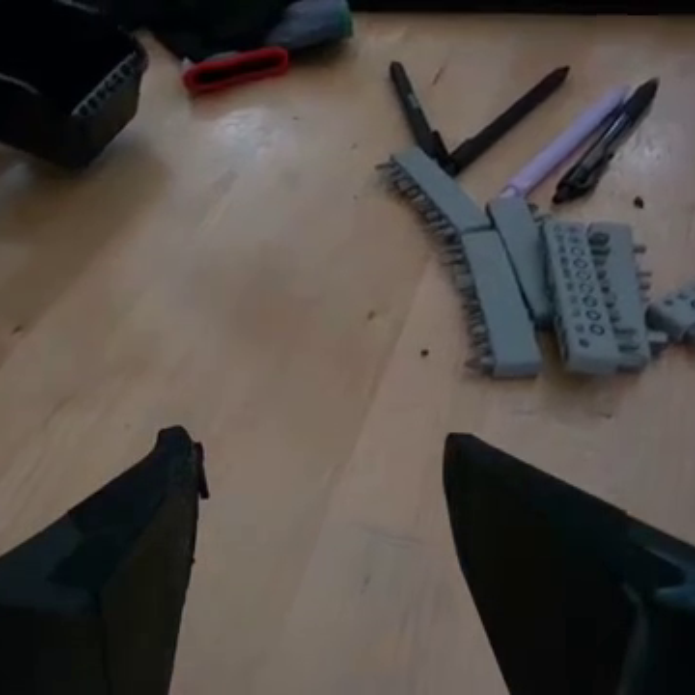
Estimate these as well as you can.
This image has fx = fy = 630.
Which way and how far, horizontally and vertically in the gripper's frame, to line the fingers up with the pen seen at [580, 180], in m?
Right 0.152 meters / up 0.030 meters.

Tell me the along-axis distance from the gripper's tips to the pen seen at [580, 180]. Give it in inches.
9.2 inches.

